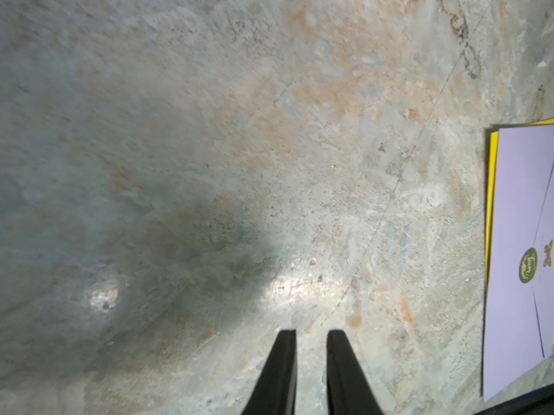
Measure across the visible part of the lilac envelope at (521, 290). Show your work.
Physical size ≈ 22.5 cm
Edge pixels: (514, 380), (535, 126)
Size in pixels = √((535 − 514)² + (380 − 126)²) = 255 px
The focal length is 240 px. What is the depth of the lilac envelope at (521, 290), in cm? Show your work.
Distance = focal length × physical size / size in pixels = 240 × 22.5 / 255 = 21.2 cm
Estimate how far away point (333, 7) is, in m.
0.122
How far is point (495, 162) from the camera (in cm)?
18.2
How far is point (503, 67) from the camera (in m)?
0.177
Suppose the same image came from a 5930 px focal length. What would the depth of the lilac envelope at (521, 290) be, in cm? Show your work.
Distance = focal length × physical size / size in pixels = 5930 × 22.5 / 255 = 523.2 cm
